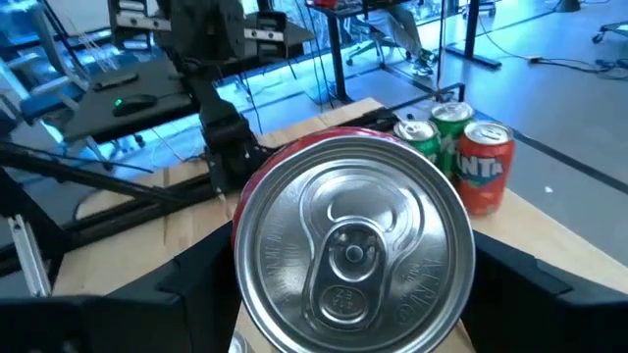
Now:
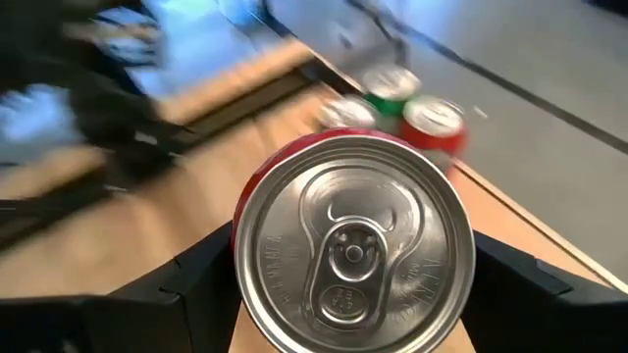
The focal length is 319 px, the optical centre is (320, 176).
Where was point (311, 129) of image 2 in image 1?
hidden
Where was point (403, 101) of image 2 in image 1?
[460, 122]
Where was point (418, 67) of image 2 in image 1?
hidden
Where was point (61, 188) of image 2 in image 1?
[178, 188]
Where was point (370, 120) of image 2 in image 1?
[430, 134]
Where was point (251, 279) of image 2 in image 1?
moved
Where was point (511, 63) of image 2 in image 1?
[584, 146]
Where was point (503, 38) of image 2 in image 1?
[574, 123]
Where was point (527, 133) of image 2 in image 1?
[605, 215]
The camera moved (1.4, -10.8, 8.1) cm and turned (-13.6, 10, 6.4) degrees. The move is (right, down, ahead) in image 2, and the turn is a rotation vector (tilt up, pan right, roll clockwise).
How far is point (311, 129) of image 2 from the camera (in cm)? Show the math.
In image 1: hidden, so can't triangulate
Estimated depth ≈ 56.0 cm
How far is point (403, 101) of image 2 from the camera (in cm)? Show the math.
In image 1: (460, 122)
Lens distortion: small
Corrected for the turn = (460, 122) rotated by (13.6, -10, -6.4) degrees = (394, 32)
Shift in y = 32 - 101 = -69 px
Pixels from centre = 32 - 176 = -144 px
Depth = (focal length * move down - pixels from centre * move ahead) / shift = (319 * (-10.8) - (-144) * 8.1) / (-69) = (-3445.2 - (-1166.4)) / (-69) = -2278.8 / (-69) = 33.0 cm
